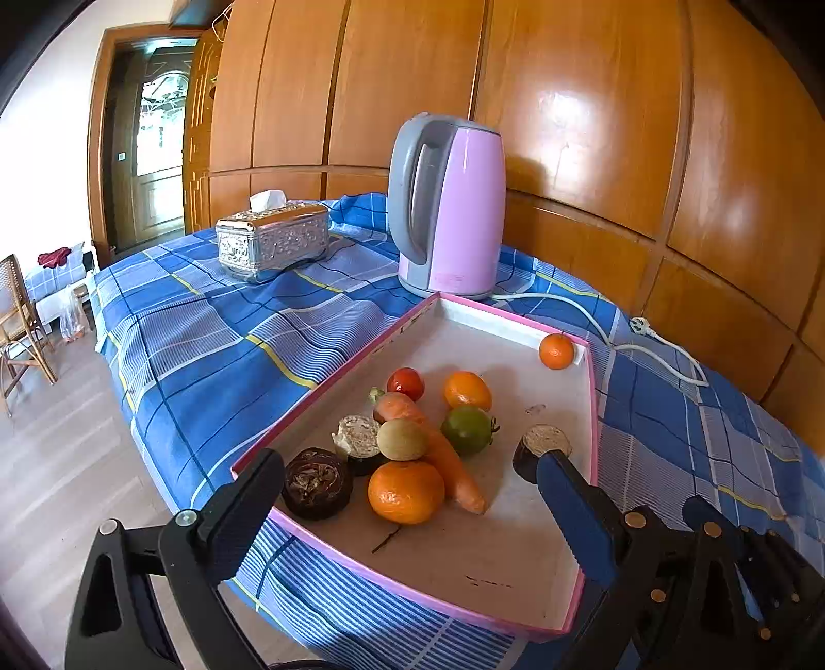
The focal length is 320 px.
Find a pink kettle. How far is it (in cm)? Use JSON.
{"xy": [445, 198], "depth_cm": 34.2}
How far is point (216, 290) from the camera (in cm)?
39.2
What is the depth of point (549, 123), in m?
0.40
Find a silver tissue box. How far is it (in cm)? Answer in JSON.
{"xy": [259, 245], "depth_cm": 39.9}
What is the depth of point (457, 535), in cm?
15.8
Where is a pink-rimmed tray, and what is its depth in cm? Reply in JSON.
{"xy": [502, 571], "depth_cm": 14.0}
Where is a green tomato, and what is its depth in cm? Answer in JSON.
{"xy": [468, 426], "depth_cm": 19.7}
